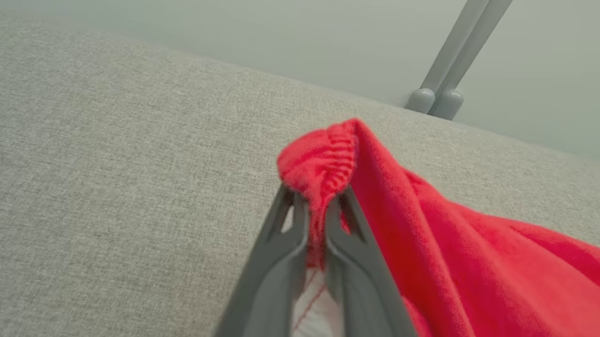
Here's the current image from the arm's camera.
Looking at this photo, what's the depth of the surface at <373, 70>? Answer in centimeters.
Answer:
60.5
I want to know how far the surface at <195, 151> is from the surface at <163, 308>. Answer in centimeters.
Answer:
9.2
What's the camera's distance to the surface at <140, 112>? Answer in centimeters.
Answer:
23.1
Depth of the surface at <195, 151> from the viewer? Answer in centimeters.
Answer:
21.9
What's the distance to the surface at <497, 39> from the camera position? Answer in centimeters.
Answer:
57.4
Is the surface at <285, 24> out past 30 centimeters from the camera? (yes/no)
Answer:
yes
